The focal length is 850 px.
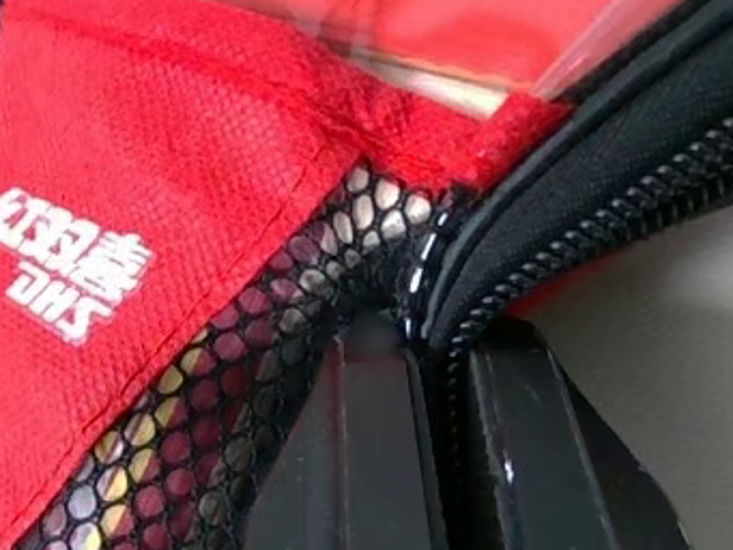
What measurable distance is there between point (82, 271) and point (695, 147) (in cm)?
7.0

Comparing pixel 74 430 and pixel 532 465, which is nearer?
pixel 532 465

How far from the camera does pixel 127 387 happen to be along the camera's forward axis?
9.4 centimetres

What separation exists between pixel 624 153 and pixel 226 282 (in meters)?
0.044

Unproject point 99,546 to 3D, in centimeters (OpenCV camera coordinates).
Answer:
(-2.9, 2.9, 9.1)

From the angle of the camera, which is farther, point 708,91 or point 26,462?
point 26,462

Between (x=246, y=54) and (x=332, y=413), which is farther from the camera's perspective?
(x=246, y=54)

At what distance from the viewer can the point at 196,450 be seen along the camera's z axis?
3.52 inches

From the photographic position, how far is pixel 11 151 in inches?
4.52

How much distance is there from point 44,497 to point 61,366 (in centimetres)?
1.5

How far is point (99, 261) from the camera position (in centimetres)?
10.2

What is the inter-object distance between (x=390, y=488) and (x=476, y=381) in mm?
14

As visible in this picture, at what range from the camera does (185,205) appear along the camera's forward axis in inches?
3.87

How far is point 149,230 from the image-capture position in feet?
0.326

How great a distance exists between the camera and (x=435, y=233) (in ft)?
0.284

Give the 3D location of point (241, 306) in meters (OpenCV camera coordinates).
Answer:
(-0.013, 0.003, 0.092)

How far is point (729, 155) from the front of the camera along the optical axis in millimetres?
75

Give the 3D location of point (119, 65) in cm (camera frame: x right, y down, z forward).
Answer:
(-3.2, -2.7, 10.9)

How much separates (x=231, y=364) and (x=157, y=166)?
2.7cm

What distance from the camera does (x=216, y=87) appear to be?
0.329ft

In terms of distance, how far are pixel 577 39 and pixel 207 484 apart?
0.197 ft
